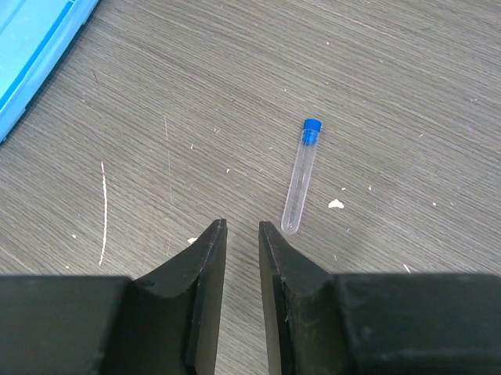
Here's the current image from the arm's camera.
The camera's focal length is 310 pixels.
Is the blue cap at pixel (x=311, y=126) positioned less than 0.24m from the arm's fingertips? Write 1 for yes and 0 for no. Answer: 1
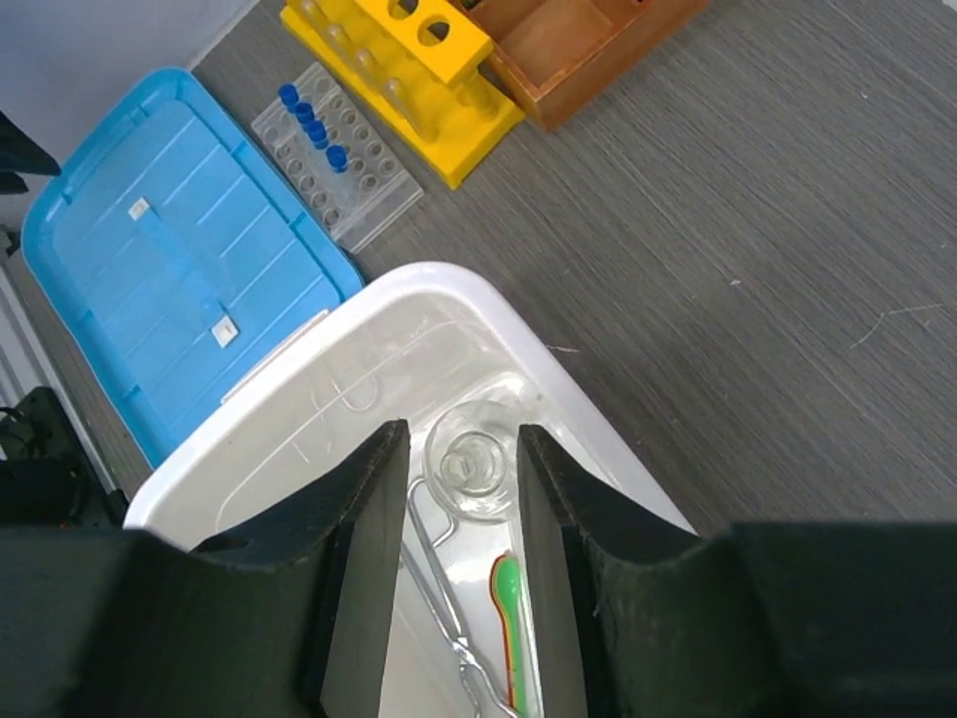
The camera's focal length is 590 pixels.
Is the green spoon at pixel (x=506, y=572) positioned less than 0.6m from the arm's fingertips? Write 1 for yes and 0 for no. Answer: 1
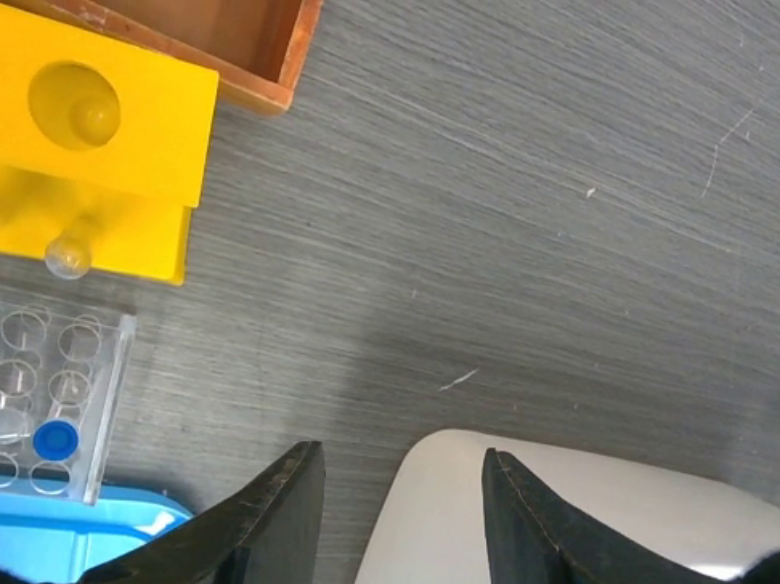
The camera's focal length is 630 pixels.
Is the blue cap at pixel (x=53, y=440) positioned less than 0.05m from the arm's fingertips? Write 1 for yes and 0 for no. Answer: 0
